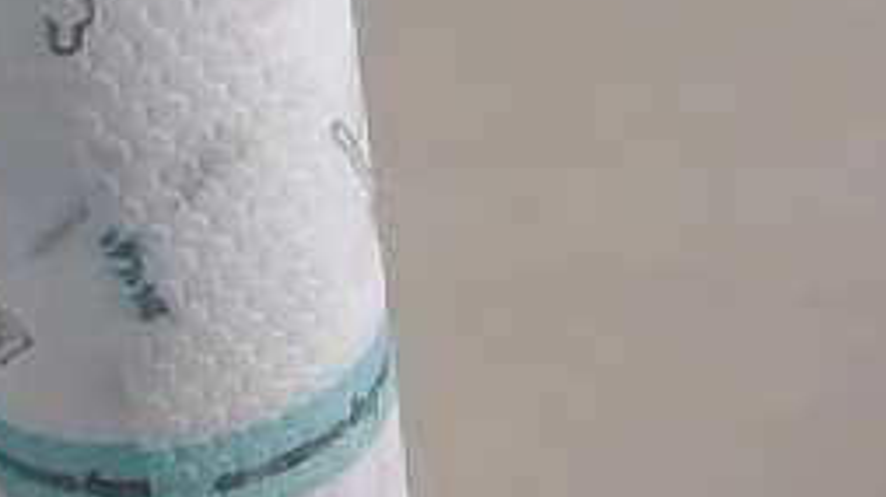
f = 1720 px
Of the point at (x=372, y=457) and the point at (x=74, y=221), the point at (x=372, y=457) is lower.
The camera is 27 centimetres above the table.
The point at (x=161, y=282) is 12 centimetres above the table.
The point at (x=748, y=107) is 0 centimetres above the table.
